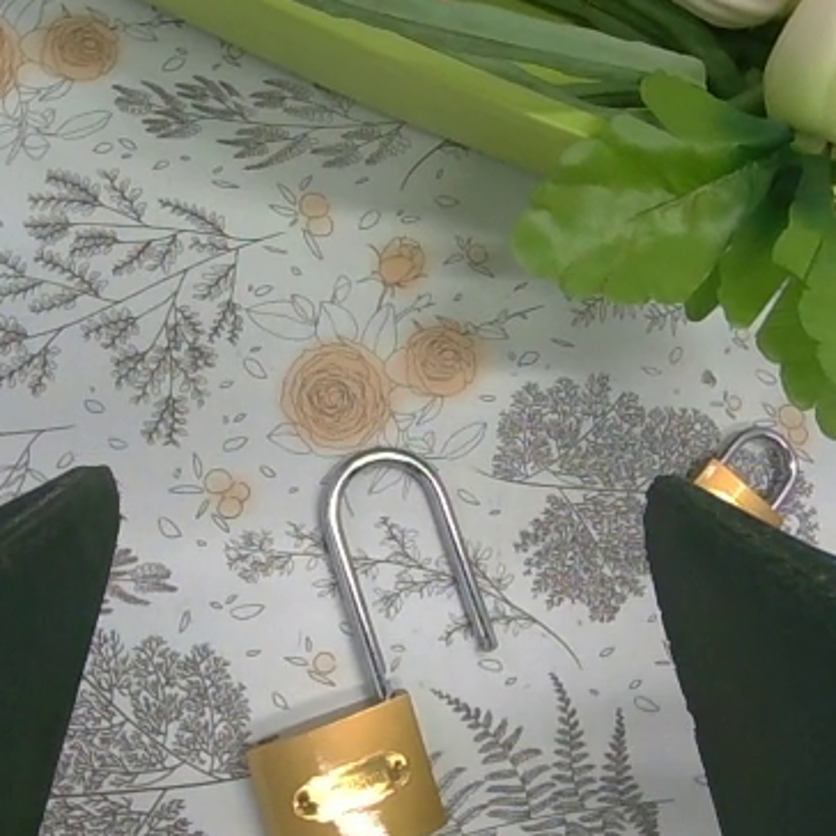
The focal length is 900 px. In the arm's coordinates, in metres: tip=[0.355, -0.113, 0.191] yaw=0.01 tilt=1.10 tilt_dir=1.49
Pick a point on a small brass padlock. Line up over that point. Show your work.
Small brass padlock: at (345, 784)
Where the gripper would land: (290, 539)
Error right in the picture ≈ 0.019 m
Error up in the picture ≈ -0.078 m
Picture right, in the arm's axes = (cos(yaw), sin(yaw)) = (cos(0.01), sin(0.01)) = (1.000, 0.010)
Picture up, in the arm's axes = (-sin(yaw), cos(yaw)) = (-0.010, 1.000)
Move = error right · picture right + error up · picture up = 0.019 · (1.000, 0.010) + (-0.078) · (-0.010, 1.000) = (0.020, -0.078) m
Goal = tip + move = (0.355, -0.113) + (0.020, -0.078) = (0.375, -0.191) m
Distance to move = √(0.020² + (-0.078)²) = 0.081 m
Lined up before the move (within 0.02 m)? 0.081 ≥ 0.02, so no
